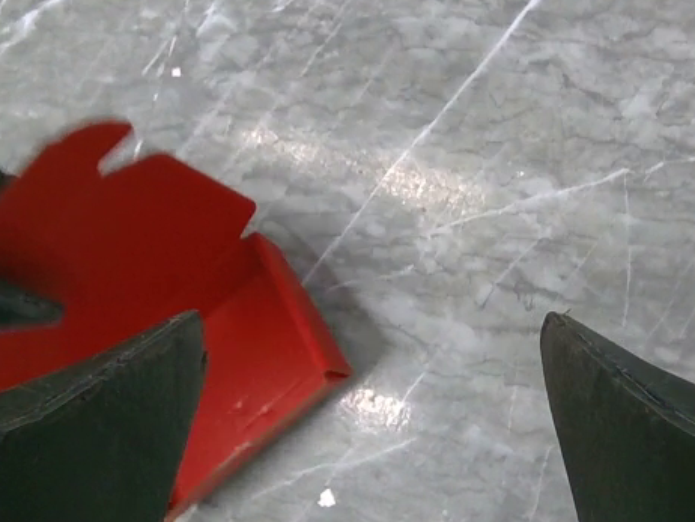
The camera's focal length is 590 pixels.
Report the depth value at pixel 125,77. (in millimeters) 353mm
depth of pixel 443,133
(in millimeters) 282mm
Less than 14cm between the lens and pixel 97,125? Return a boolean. false
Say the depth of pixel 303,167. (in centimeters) 30.8cm
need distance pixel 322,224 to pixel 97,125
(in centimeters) 12.4cm
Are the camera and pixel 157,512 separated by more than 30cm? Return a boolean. false
